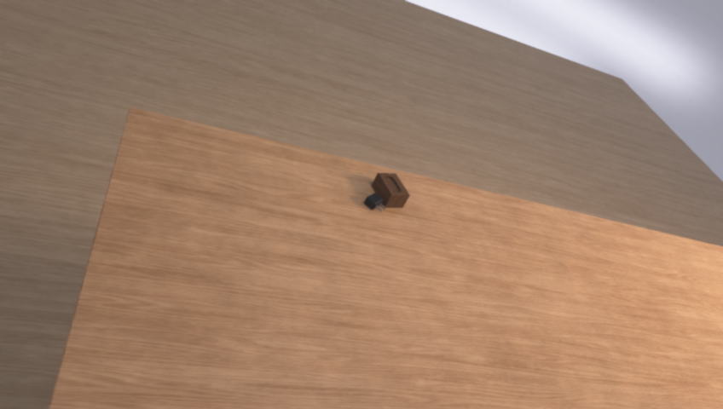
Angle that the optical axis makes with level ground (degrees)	35 degrees
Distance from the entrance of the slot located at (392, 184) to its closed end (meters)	0.005m
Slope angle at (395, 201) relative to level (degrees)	90 degrees
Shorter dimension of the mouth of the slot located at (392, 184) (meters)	0.024m
